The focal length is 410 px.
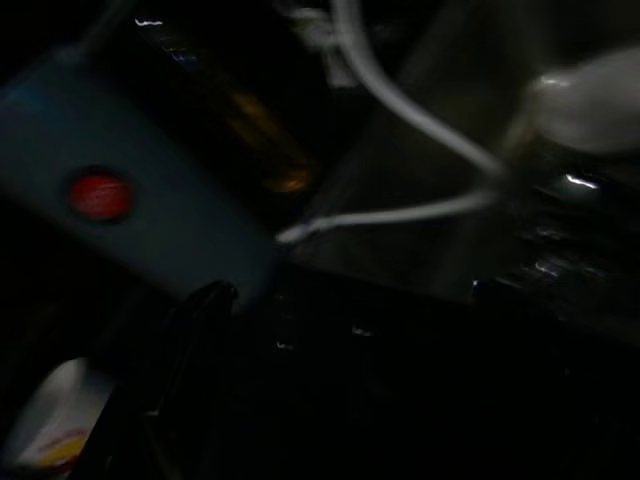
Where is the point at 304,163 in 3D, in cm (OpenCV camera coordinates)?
(-2.0, -8.6, 45.6)

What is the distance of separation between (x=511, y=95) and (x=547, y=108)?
48 mm

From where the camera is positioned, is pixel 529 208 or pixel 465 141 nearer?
pixel 465 141

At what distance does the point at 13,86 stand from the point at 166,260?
0.151m

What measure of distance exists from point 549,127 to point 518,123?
3.6 centimetres

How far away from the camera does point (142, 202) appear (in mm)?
299

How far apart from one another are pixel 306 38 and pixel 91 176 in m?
0.292

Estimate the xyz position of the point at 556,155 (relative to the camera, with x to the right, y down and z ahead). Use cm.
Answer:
(26.8, -9.6, 45.8)

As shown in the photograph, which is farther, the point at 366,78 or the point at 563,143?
the point at 563,143

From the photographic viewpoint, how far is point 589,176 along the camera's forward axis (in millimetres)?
430

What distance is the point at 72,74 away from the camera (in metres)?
0.263

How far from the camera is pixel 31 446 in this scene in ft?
1.050

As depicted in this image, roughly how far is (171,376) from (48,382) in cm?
39.3

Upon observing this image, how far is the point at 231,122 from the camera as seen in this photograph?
409 millimetres

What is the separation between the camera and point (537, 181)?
0.459 m

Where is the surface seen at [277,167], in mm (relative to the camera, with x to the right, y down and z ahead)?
(-49, -79, 446)

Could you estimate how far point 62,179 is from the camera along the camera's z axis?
0.273 meters

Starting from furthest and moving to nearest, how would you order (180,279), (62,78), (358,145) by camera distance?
(358,145)
(180,279)
(62,78)

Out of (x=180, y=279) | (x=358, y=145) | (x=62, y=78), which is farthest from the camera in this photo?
(x=358, y=145)

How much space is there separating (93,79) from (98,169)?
0.061 metres

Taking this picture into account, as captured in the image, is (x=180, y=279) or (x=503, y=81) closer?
(x=180, y=279)

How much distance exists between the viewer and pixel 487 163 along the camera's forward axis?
0.969 ft

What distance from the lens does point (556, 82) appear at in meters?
0.512
